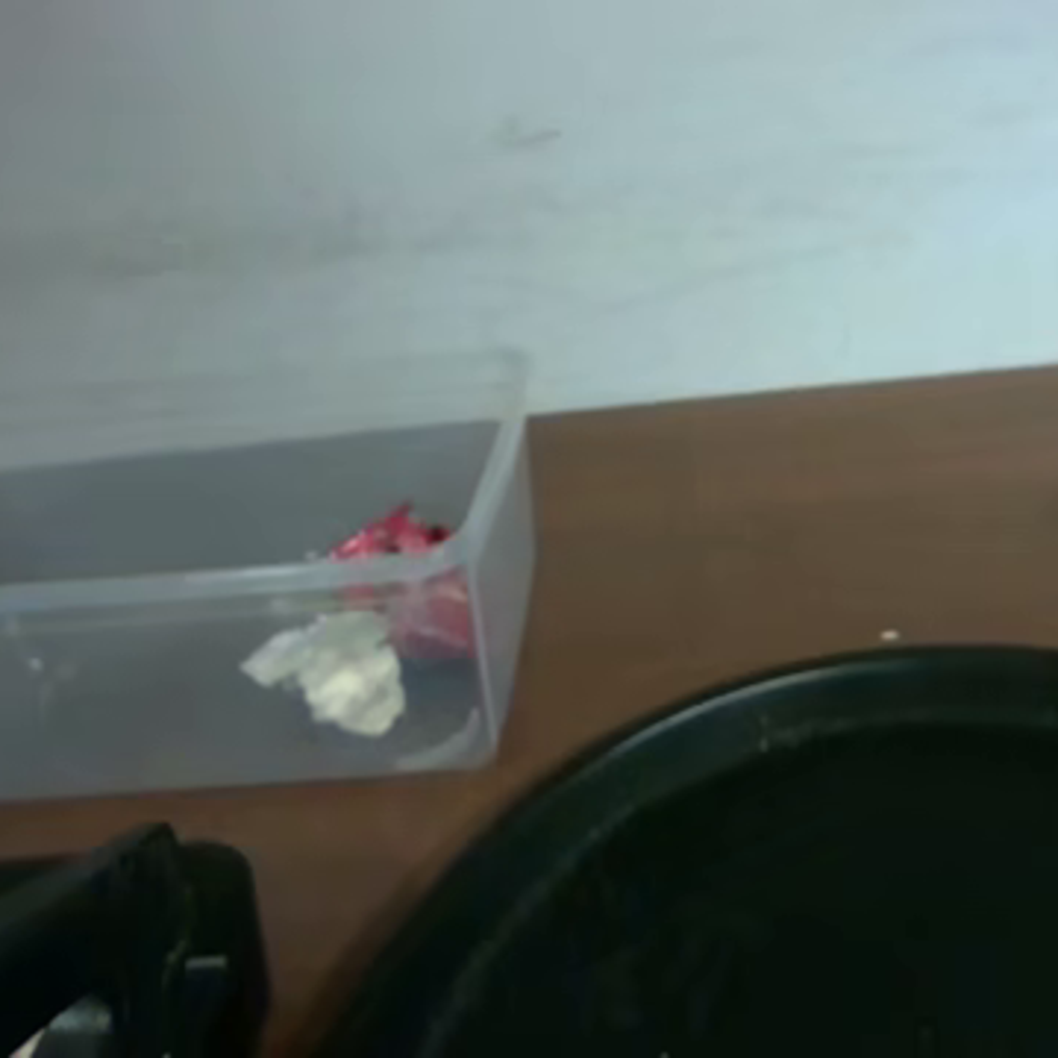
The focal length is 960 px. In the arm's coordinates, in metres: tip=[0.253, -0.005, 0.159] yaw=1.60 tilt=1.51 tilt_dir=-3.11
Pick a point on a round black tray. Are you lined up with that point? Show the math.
Round black tray: pixel (894, 886)
Spot straight below the gripper: below the picture
Offset right in the picture ≈ 0.059 m
Offset up in the picture ≈ 0.130 m
Picture right, in the arm's axes = (cos(yaw), sin(yaw)) = (cos(1.60), sin(1.60)) = (-0.029, 1.000)
Picture up, in the arm's axes = (-sin(yaw), cos(yaw)) = (-1.000, -0.029)
Move = offset right × picture right + offset up × picture up = 0.059 × (-0.029, 1.000) + 0.130 × (-1.000, -0.029) = (-0.132, 0.055) m
Target = tip + move = (0.253, -0.005) + (-0.132, 0.055) = (0.121, 0.050) m
Distance to move = √((-0.132)² + 0.055²) = 0.143 m
Lined up (within 0.02 m)? 0.143 ≥ 0.02, so no
